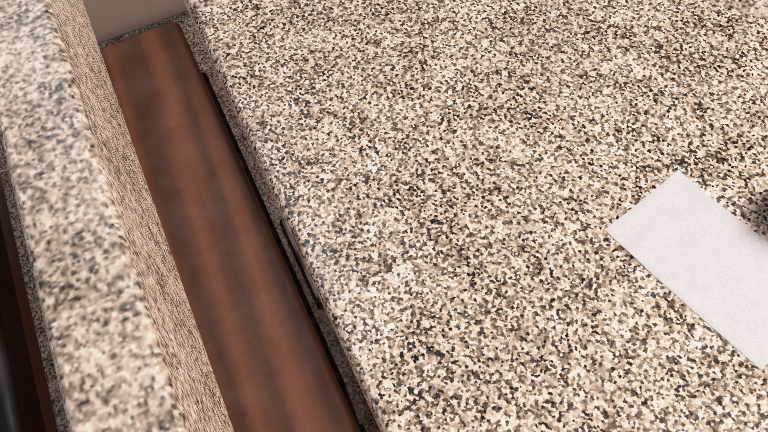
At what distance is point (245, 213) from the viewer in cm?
97.9

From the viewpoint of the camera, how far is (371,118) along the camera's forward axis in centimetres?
96.9

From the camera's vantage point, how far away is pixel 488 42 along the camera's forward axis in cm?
102.3

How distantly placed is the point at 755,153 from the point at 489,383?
0.445 m

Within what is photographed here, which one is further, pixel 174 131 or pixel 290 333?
pixel 174 131

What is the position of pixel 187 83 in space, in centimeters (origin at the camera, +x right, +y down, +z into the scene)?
(-29.5, -19.9, 110.2)

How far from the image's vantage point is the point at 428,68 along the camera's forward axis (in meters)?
1.006

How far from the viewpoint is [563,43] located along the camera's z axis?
3.321 ft

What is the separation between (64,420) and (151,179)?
2.773ft

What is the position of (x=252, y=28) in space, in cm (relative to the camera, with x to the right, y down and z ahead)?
(-19.1, -27.3, 106.7)

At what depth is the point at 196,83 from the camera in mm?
1101

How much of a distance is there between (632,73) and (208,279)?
0.618 metres

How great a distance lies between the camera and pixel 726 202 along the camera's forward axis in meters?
0.870

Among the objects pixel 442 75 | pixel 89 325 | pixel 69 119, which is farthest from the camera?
pixel 442 75

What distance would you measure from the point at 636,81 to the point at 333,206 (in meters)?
0.435

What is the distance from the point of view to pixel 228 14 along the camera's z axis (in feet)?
3.560

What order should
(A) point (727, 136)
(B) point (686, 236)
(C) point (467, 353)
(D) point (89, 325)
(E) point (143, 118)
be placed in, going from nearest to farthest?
(D) point (89, 325)
(C) point (467, 353)
(B) point (686, 236)
(A) point (727, 136)
(E) point (143, 118)

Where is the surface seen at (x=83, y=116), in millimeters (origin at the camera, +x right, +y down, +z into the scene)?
(-285, -94, 695)

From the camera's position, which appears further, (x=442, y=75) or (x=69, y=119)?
(x=442, y=75)

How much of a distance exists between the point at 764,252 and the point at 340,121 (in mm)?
535

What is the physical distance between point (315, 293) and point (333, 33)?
0.412 meters

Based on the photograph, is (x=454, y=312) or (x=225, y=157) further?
(x=225, y=157)

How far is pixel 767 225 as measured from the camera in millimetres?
851
